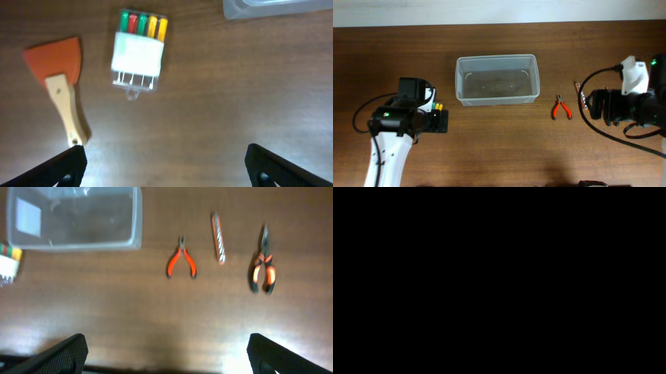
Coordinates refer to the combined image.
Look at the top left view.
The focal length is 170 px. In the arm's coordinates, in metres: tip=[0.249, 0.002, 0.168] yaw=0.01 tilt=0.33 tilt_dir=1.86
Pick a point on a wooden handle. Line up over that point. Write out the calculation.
Wooden handle: at (57, 83)
Going straight down, the gripper lands at: (176, 99)
Gap right in the image: about -0.190 m
Gap up in the image: about 0.024 m
Image right, in the arm's axes = (cos(yaw), sin(yaw)) = (cos(0.01), sin(0.01)) = (1.000, 0.010)
Image up, in the arm's axes = (-sin(yaw), cos(yaw)) = (-0.010, 1.000)
Move = gap right * image right + gap up * image up = -0.190 * (1.000, 0.010) + 0.024 * (-0.010, 1.000) = (-0.190, 0.022) m
New position = tip + move = (0.249, 0.002) + (-0.190, 0.022) = (0.059, 0.024) m
Distance to move = sqrt((-0.190)^2 + 0.022^2) = 0.191 m
Lined up before moving (within 0.02 m)? 0.191 >= 0.02, so no
